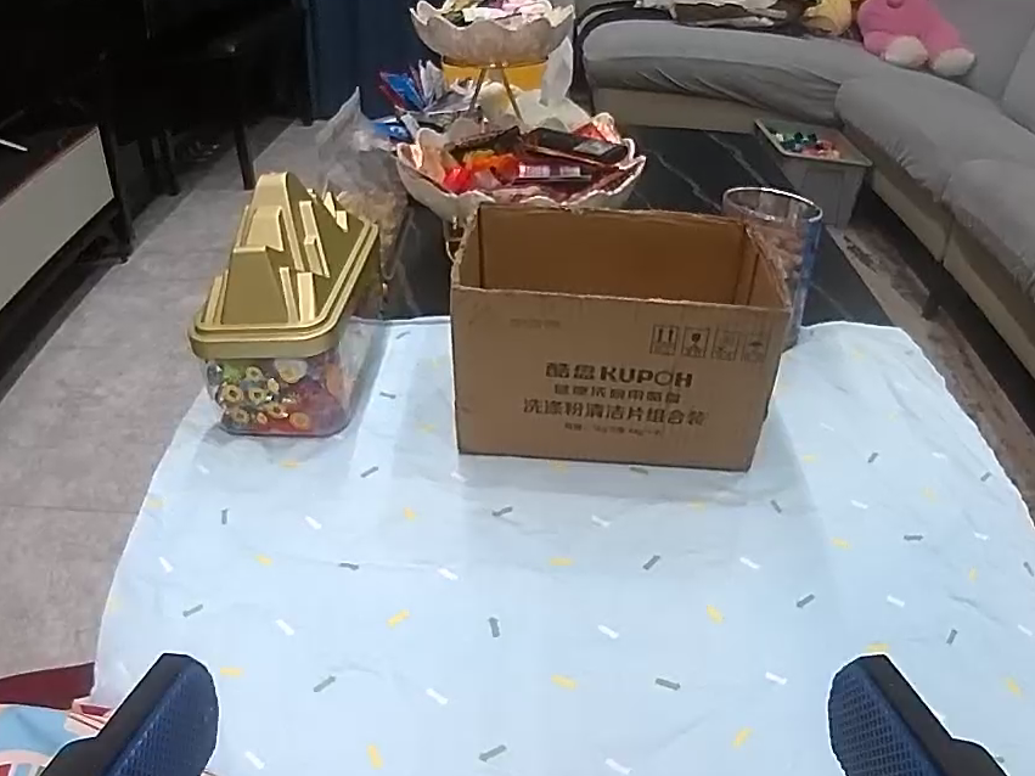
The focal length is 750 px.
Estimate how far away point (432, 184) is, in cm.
73.7
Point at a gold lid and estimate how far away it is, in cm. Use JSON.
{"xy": [298, 260], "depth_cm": 56.6}
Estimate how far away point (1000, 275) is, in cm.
123.8
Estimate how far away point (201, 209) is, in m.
2.04
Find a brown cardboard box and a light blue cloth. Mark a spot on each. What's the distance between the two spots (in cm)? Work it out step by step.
Brown cardboard box: at (602, 332), depth ≈ 50.5 cm
Light blue cloth: at (501, 684), depth ≈ 43.8 cm
Gap in the image plane ≈ 23.1 cm
Depth gap = 50.5 - 43.8 = 6.7 cm
Total distance = √(gap in the image plane² + depth gap²) = √(23.1² + 6.7²) = 24.1 cm
